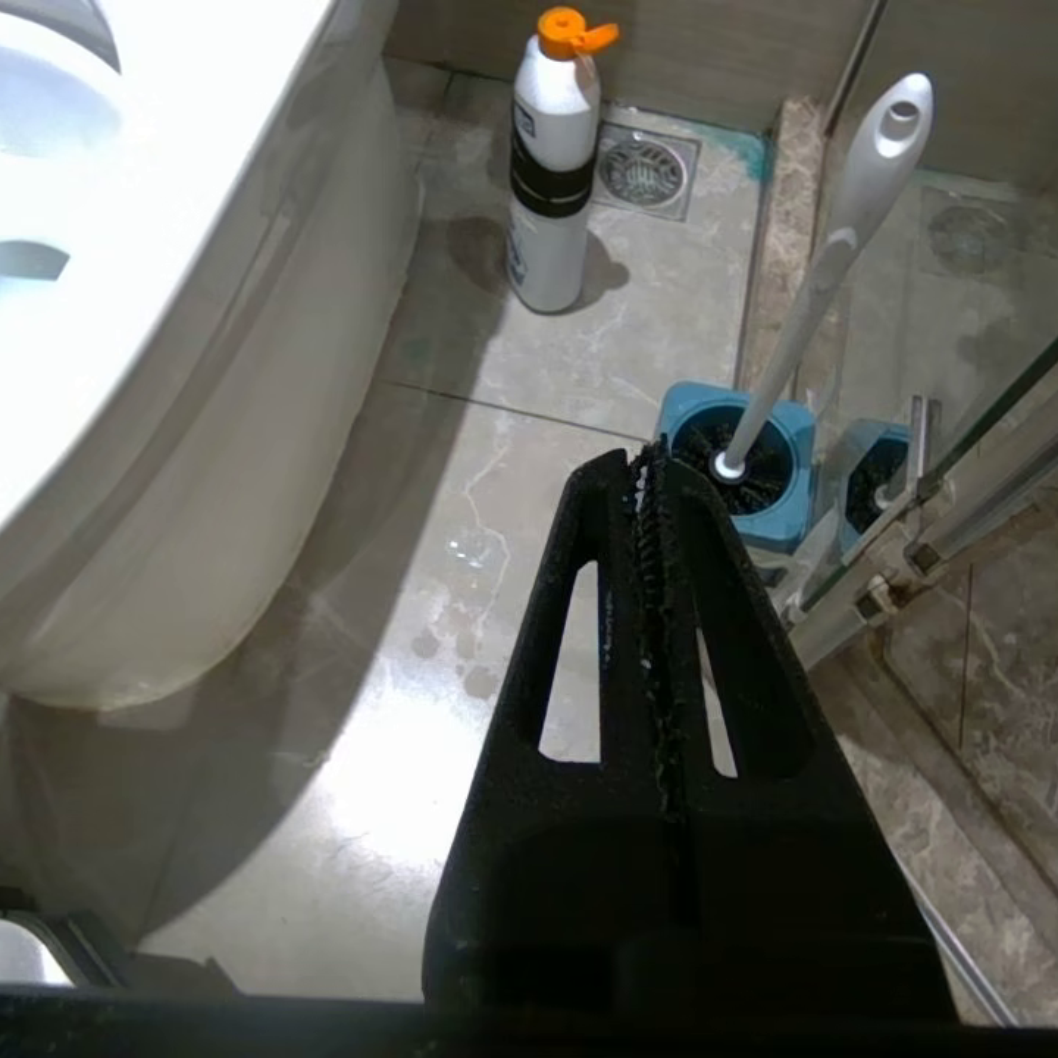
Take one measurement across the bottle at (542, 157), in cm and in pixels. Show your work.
Physical size ≈ 6.1 cm
Endpoints: (511, 153), (593, 165)
Apparent size = √((593 − 511)² + (165 − 153)²) = 83 px
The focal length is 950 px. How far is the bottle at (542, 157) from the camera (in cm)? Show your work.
Distance = focal length × physical size ÷ apparent size = 950 × 6.1 ÷ 83 = 69.8 cm
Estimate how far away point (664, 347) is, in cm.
84.5
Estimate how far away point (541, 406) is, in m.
0.815
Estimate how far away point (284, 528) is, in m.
0.712
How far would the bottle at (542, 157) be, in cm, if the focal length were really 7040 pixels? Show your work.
Distance = focal length × physical size ÷ apparent size = 7040 × 6.1 ÷ 83 = 517.4 cm
